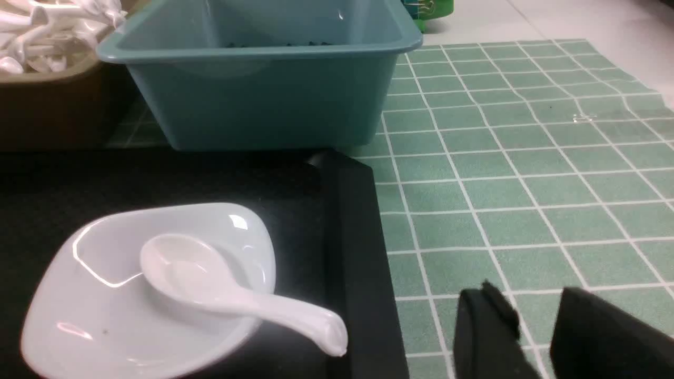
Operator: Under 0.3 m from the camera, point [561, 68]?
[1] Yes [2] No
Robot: 2
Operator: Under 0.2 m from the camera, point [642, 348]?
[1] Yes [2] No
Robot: 1
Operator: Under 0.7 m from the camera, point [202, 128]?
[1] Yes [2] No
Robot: 1
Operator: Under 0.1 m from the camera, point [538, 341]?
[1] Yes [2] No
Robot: 2
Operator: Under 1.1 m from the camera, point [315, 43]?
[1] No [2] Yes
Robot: 2
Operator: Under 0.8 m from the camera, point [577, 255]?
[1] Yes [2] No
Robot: 1
